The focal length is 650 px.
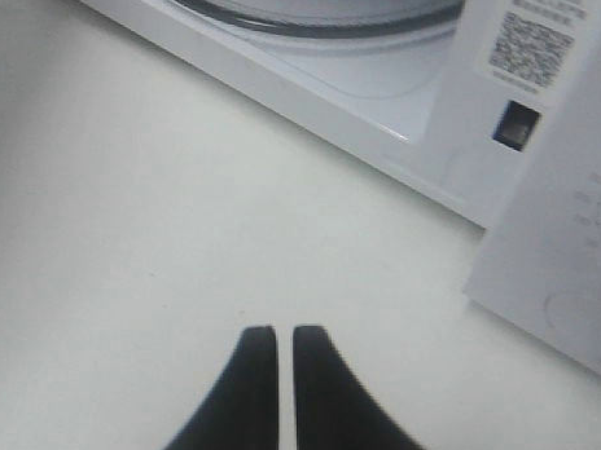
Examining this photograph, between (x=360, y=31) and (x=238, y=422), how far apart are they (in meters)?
0.25

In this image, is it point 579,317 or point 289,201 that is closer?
point 579,317

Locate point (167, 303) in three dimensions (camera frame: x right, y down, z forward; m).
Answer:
(-0.058, 0.034, 0.282)

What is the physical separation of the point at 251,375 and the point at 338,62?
22.3cm

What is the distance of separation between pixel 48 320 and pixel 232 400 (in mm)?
211

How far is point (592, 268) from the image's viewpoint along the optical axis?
0.20 m

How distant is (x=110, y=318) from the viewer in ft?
0.91

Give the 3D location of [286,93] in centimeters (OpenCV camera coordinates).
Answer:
(-0.6, -6.1, 29.9)

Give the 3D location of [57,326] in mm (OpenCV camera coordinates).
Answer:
(-103, 43, 275)

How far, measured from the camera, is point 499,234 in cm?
22.0

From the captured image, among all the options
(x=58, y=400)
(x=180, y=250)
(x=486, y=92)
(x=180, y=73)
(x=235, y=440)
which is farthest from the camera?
(x=180, y=73)

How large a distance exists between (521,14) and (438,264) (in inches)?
6.18

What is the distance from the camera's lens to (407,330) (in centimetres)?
28.0

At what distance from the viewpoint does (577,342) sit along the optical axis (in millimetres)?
237

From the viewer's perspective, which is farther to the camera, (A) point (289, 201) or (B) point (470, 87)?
(A) point (289, 201)

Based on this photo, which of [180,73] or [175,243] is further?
[180,73]

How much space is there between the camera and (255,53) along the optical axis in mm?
298

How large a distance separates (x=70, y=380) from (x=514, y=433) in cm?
17.7

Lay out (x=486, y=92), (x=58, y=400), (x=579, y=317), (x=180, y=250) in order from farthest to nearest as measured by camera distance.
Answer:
(x=180, y=250) > (x=58, y=400) > (x=579, y=317) > (x=486, y=92)

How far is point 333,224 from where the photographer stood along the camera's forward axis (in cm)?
30.7

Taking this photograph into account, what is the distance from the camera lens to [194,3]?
0.31 metres

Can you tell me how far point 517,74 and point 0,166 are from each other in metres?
0.26

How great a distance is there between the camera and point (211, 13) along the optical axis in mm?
306
